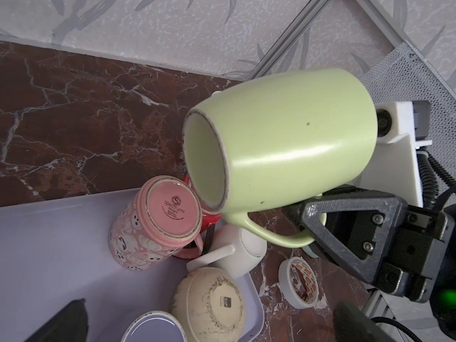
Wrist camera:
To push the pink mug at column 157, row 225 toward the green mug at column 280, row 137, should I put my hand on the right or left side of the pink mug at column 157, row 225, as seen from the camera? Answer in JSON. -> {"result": "left"}
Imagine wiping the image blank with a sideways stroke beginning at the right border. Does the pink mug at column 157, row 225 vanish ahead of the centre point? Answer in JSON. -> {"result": "no"}
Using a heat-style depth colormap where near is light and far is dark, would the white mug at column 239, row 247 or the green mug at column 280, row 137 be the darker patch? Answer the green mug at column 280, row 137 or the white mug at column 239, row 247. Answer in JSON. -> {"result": "the white mug"}
